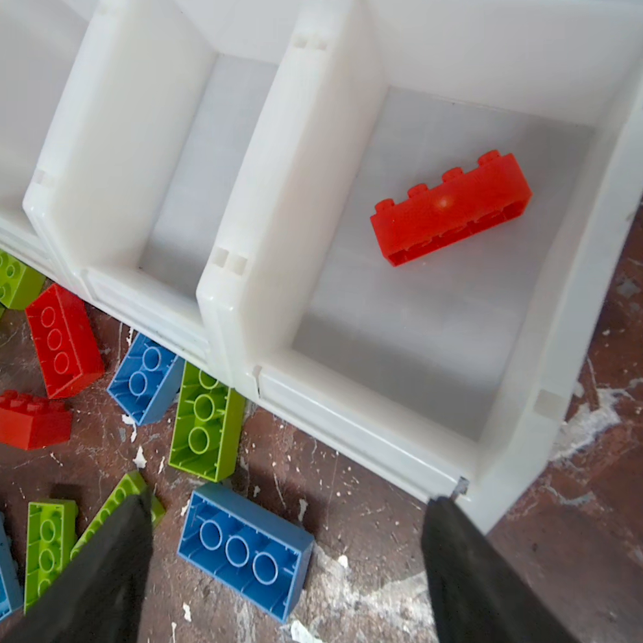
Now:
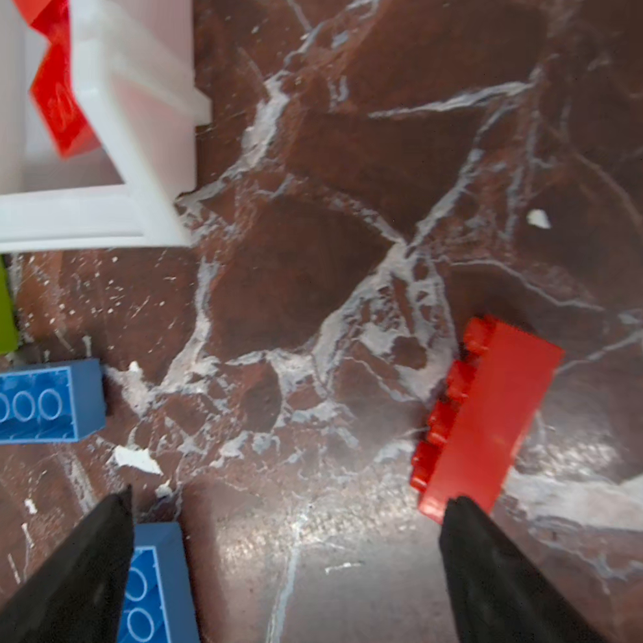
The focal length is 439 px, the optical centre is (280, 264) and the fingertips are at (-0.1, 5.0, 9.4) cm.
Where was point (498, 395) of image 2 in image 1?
out of view
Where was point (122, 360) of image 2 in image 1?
[332, 546]
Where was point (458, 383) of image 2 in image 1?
out of view
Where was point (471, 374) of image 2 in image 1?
out of view
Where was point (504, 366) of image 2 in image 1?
out of view
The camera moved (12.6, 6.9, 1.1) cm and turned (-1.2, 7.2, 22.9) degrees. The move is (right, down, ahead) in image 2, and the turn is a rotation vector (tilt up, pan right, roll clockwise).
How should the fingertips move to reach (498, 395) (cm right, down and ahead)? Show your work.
Same point in image 1: out of view, so can't triangulate
Depth ~ 13.5 cm
Right of the camera ~ 6.7 cm
Down from the camera ~ 3.8 cm
From the fingertips = (right, down, depth) - fingertips = (6.7, 3.8, 13.5) - (-0.1, 5.0, 9.4) = (6.8, -1.2, 4.1) cm
Between the fingers? no
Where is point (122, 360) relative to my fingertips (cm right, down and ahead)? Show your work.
Same point in image 1: (332, 546)
Lens distortion: small
Corrected for the turn = (332, 546) rotated by (1.2, -7.2, -22.9) degrees = (378, 497)
Disparity in x = 378 - 122 = 256 px
Pixels from centre = 378 - 280 = 98 px
Depth = (focal length * move right - pixels from centre * move ahead) / disparity = (439 * 12.6 - 98 * 1.1) / 256 = (5531.4 - 107.8) / 256 = 5423.6 / 256 = 21.2 cm
Right of the camera ~ -7.6 cm
Down from the camera ~ 4.3 cm
From the fingertips = (right, down, depth) - fingertips = (-7.6, 4.3, 21.2) - (-0.1, 5.0, 9.4) = (-7.5, -0.7, 11.8) cm
Between the fingers? no
